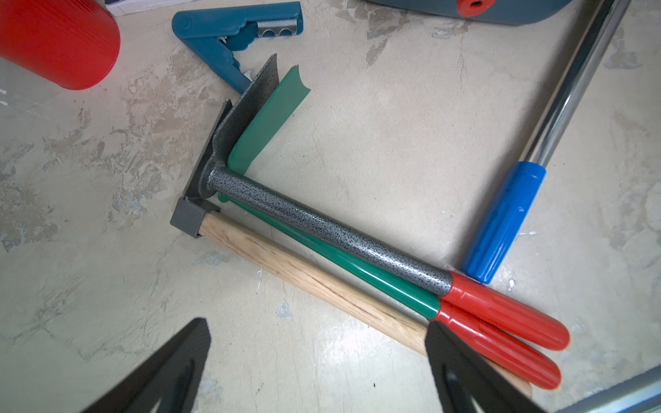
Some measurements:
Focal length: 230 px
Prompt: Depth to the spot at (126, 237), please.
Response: Roughly 25.8 cm from the viewpoint.

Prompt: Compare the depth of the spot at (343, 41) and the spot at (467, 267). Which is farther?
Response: The spot at (343, 41) is the farther one.

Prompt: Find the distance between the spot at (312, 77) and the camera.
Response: 25.9 cm.

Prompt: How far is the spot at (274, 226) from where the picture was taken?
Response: It's roughly 22.5 cm from the lens.

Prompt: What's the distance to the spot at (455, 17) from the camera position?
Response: Depth: 24.6 cm.

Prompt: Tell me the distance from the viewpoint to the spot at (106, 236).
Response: It's about 26.0 cm away.

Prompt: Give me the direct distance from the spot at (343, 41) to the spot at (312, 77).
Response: It comes to 5.2 cm.

